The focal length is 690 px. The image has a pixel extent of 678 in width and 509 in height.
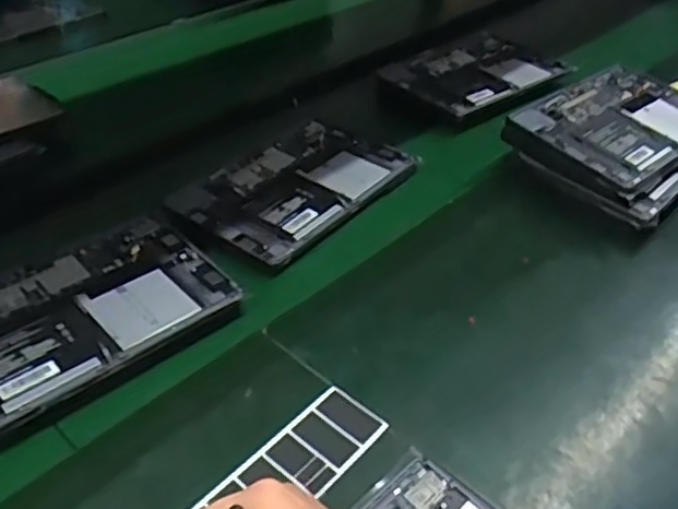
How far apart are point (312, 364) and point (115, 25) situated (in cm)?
89.3

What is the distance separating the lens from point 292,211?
0.724 meters

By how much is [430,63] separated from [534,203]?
34.2cm

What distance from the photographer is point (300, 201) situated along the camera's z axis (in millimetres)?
737

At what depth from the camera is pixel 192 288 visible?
0.623 m

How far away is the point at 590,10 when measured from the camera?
1354 mm

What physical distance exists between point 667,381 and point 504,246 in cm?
20.4

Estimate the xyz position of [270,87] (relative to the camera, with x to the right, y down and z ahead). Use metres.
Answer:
(-0.126, -0.307, 1.287)

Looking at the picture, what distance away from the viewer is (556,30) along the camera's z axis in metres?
1.351

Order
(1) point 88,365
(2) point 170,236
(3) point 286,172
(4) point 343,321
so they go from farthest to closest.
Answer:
(3) point 286,172
(2) point 170,236
(4) point 343,321
(1) point 88,365

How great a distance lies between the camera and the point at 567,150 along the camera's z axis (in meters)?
0.734

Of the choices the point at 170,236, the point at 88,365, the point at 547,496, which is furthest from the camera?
the point at 170,236

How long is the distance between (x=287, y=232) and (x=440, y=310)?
0.179m

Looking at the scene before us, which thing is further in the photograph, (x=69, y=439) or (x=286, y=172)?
(x=286, y=172)

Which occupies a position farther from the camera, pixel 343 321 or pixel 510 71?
pixel 510 71

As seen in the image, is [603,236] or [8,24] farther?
[8,24]

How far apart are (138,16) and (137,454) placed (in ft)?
3.107

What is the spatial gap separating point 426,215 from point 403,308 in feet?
0.546

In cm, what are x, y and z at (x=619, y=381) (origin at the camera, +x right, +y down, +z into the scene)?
(23.8, 10.8, 57.4)

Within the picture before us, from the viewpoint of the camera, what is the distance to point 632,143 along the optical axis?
0.757 m

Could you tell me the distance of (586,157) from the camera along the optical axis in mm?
730

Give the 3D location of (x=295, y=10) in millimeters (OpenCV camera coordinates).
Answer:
(-81, -454, 1297)

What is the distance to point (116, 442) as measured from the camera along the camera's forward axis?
51.4 centimetres
